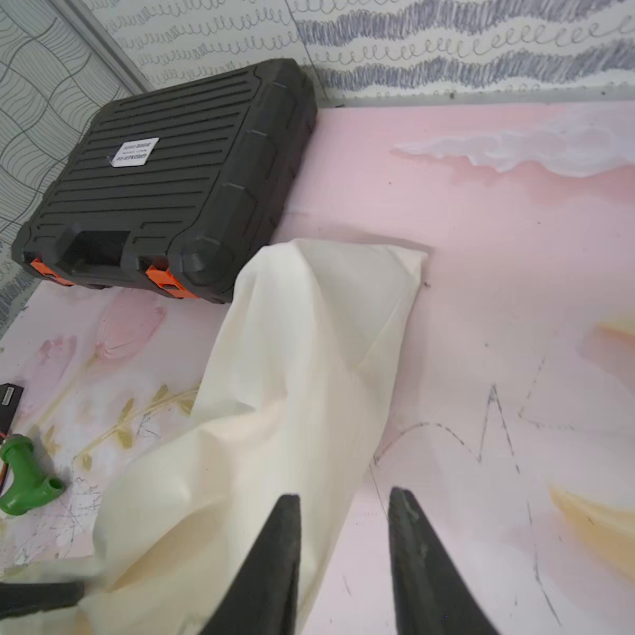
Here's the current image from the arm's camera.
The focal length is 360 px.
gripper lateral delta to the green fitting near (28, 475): 32.4 centimeters left
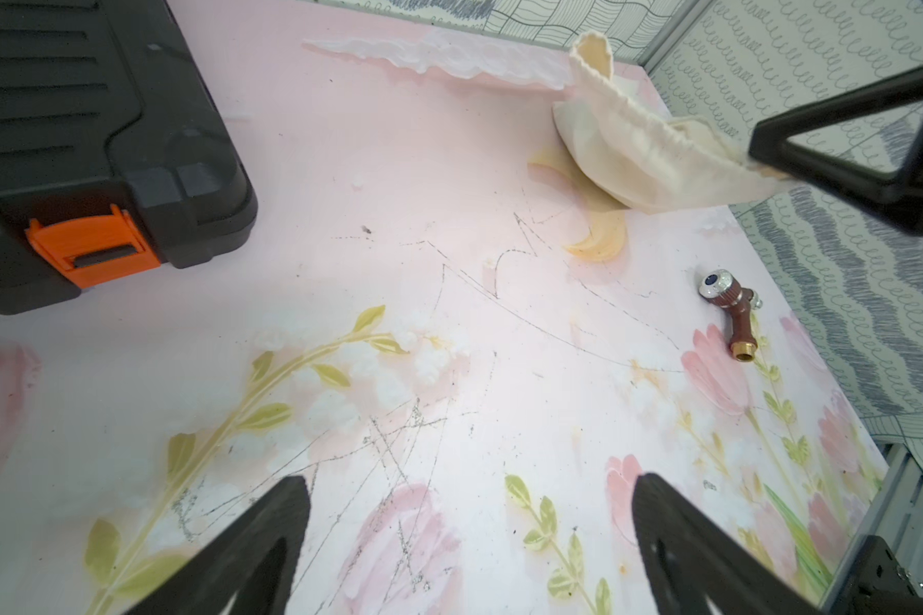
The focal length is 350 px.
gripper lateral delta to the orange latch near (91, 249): 18.6 centimeters left
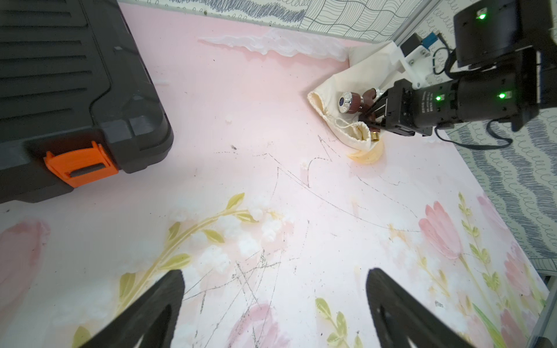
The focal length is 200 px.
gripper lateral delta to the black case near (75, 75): 17.0 centimeters left
